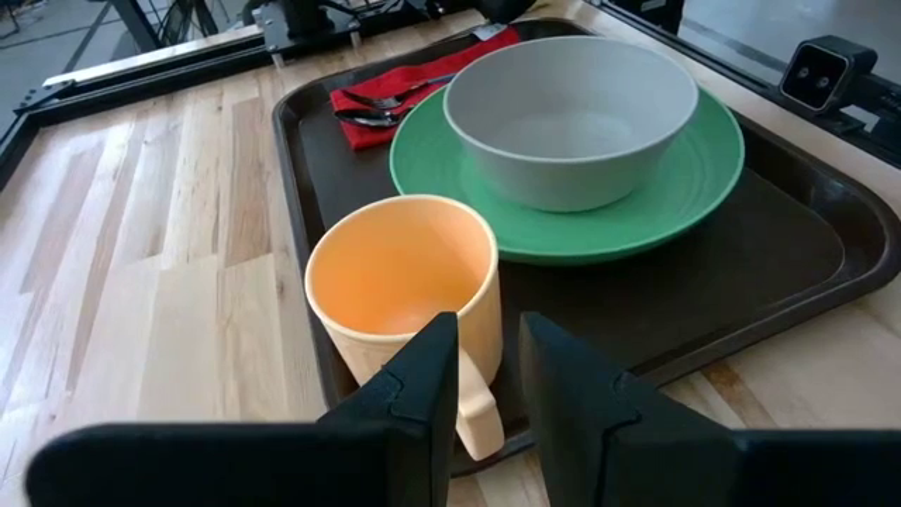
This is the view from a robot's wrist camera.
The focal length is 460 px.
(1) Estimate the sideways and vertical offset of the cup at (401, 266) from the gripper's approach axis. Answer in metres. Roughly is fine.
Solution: Left 0.04m, then down 0.04m
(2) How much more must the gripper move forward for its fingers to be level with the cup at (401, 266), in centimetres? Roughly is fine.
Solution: 14cm
